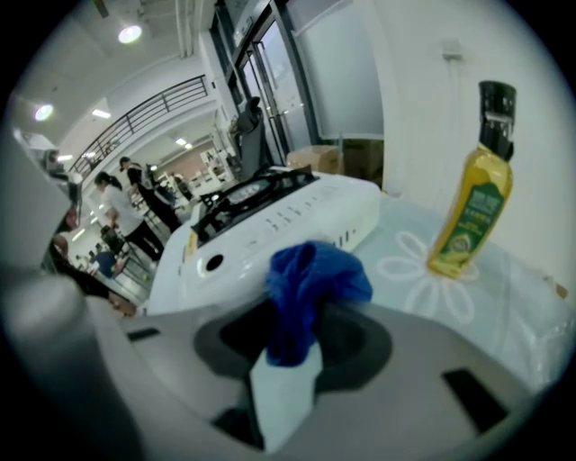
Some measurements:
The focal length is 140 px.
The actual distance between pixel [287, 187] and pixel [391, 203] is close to 224 millimetres.
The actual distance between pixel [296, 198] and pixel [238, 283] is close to 119 millimetres.
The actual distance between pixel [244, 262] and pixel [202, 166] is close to 5316 millimetres.
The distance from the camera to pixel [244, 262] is 108 millimetres.
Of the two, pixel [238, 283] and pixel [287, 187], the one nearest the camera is pixel [238, 283].
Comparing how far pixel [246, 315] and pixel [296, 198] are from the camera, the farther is pixel [296, 198].
